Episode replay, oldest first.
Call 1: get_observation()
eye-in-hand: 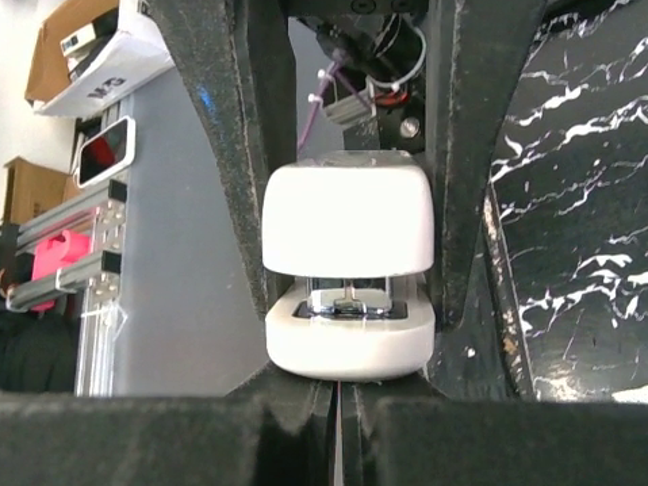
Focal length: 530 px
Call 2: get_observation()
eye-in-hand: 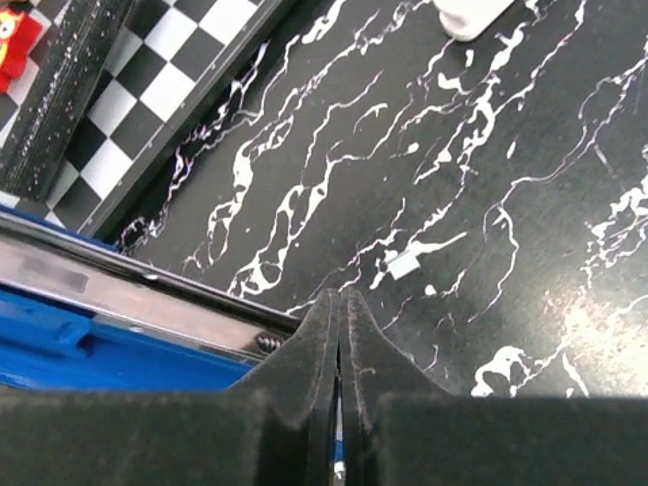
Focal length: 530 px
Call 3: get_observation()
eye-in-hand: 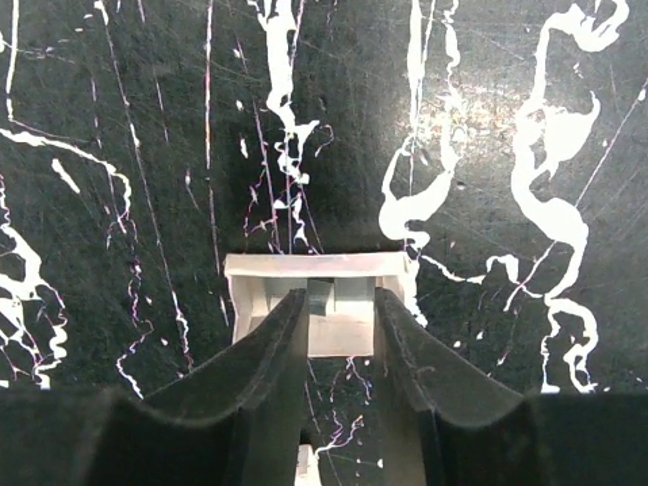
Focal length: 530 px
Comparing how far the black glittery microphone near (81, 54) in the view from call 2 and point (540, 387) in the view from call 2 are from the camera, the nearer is point (540, 387) in the view from call 2.
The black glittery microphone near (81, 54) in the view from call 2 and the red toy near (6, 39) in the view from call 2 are 11.5 cm apart.
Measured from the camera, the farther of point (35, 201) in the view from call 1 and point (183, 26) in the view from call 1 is point (35, 201) in the view from call 1.
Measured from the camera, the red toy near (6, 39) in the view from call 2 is 45.5 cm away.
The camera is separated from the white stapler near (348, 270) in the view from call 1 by 8.1 cm.
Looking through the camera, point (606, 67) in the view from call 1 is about 40.4 cm away.
